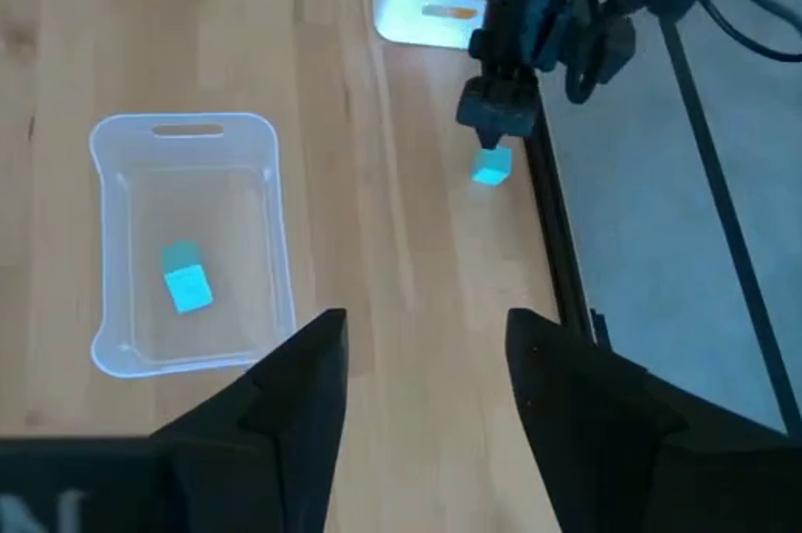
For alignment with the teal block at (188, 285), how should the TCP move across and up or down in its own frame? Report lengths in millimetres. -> left by 163 and down by 117
